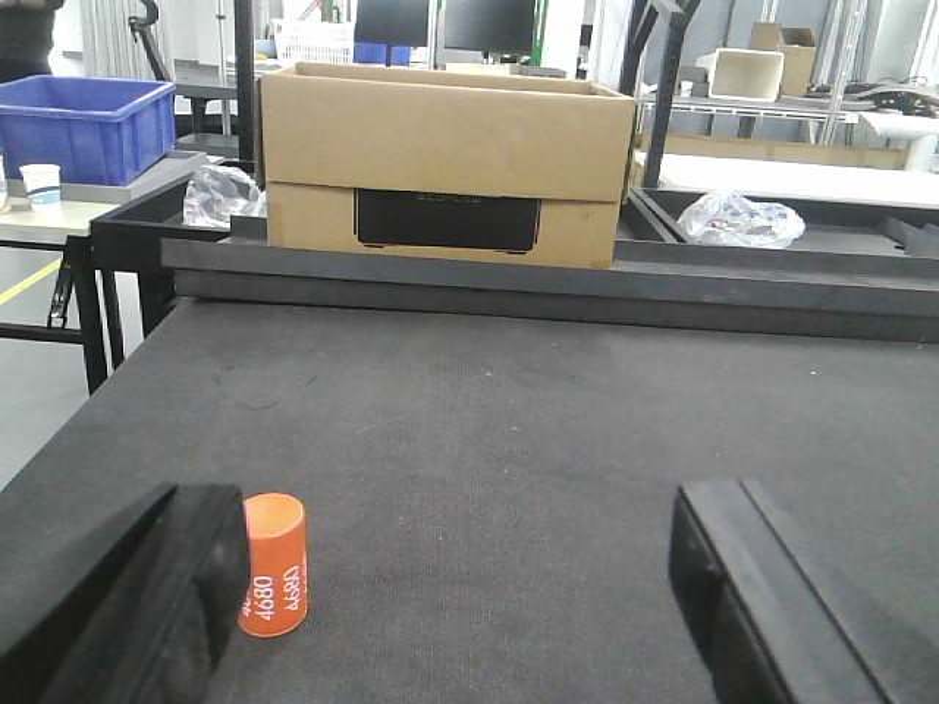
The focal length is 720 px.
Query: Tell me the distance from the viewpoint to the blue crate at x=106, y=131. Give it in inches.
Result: The camera is 55 in from the blue crate at x=106, y=131.
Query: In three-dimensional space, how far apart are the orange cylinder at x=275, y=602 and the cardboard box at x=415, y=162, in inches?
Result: Straight line: 23 in.
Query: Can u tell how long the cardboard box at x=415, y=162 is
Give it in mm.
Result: About 451 mm, I think.
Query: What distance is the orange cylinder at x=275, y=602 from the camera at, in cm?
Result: 46 cm, roughly.
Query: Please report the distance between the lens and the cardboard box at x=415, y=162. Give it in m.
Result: Roughly 0.90 m.
